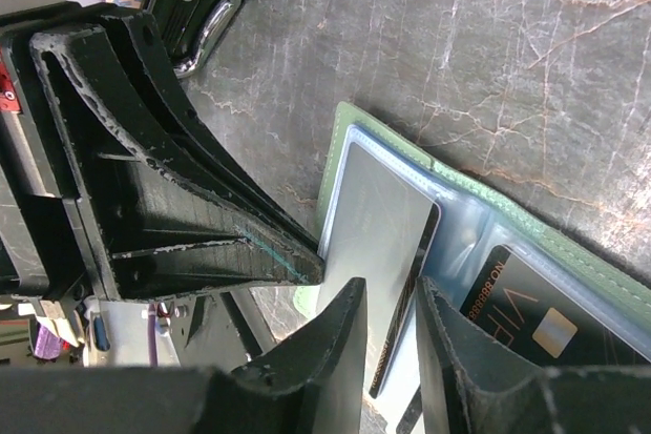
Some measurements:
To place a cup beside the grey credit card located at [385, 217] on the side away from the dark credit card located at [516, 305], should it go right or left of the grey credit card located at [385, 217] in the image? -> left
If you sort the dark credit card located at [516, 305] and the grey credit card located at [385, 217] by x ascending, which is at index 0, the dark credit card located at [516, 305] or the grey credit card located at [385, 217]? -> the grey credit card
